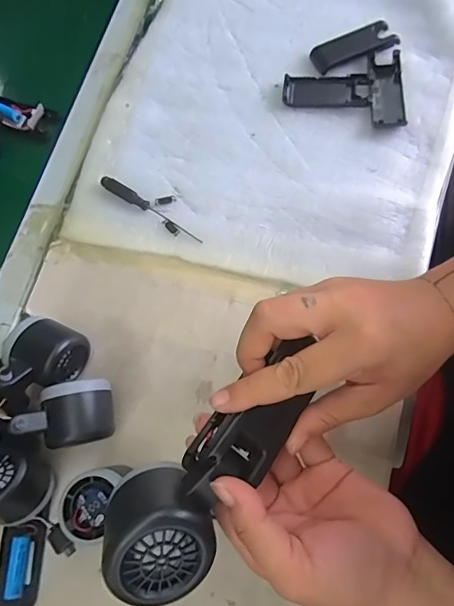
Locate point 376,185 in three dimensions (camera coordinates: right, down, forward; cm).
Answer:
(16.6, -13.0, 45.3)

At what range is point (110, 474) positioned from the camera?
15.15 inches

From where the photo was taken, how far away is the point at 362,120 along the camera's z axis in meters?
0.475

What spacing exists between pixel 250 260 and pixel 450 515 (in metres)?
0.324

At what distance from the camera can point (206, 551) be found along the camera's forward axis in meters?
0.235

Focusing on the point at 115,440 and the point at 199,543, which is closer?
the point at 199,543

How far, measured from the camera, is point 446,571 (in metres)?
0.248

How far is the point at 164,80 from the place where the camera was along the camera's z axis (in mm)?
538

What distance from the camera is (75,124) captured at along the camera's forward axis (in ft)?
1.790

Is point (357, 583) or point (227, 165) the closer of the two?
point (357, 583)

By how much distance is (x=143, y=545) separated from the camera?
22.8 cm

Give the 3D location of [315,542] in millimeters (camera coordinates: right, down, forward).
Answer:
(49, 129, 227)

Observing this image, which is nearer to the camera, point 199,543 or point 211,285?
point 199,543

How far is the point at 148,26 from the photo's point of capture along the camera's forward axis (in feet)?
1.831

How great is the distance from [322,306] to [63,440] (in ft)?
0.904

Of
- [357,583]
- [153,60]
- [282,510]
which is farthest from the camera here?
[153,60]

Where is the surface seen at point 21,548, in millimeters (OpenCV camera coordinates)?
(-179, 220, 418)

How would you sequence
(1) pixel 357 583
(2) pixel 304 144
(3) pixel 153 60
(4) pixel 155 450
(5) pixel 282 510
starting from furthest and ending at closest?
(3) pixel 153 60 → (2) pixel 304 144 → (4) pixel 155 450 → (5) pixel 282 510 → (1) pixel 357 583

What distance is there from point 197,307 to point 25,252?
20.1cm

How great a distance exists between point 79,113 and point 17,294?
22.7 centimetres

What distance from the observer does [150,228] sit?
0.488m

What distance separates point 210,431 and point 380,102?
424 mm

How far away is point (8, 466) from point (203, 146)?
0.375 m
